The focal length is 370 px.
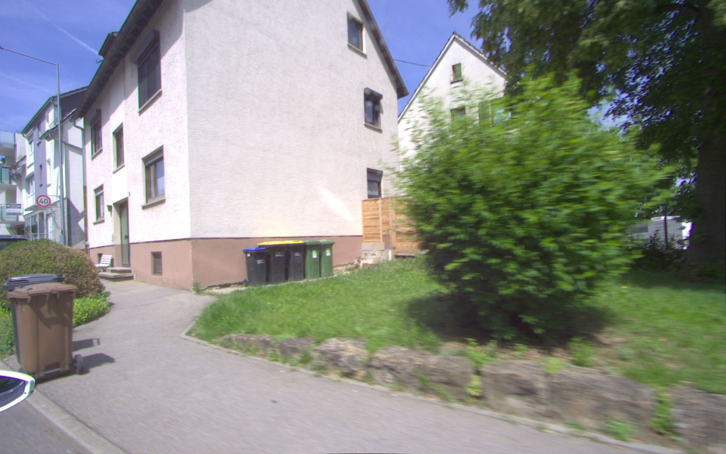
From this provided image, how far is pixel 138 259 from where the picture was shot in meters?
11.7

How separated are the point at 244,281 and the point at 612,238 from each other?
8340mm

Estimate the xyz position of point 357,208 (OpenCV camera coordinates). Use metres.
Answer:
(-0.22, -0.87, 13.14)

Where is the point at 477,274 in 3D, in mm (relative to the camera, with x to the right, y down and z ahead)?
(1103, 379, 3598)

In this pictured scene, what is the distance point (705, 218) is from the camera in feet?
24.5

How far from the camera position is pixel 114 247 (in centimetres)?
1400

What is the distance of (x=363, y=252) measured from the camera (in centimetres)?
1318

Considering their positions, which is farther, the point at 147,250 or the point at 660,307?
the point at 147,250

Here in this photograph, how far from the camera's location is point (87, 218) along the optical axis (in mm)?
17009

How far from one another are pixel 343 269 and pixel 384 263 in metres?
1.44

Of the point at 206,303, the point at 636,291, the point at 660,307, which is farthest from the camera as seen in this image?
the point at 206,303

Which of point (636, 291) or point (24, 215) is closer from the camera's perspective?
point (636, 291)

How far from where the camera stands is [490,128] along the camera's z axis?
3.75m

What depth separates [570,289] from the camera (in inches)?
123

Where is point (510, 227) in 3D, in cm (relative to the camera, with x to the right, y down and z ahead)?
(138, -6, 348)

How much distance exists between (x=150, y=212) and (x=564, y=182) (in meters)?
10.9

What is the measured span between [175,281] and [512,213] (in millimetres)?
8589

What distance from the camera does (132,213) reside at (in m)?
12.1

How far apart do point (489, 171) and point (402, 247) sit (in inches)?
350

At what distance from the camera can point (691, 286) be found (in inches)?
254

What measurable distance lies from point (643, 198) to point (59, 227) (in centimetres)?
2630

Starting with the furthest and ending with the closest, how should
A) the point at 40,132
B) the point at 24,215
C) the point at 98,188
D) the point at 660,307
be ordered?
the point at 24,215 > the point at 40,132 > the point at 98,188 > the point at 660,307

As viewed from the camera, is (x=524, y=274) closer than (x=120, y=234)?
Yes
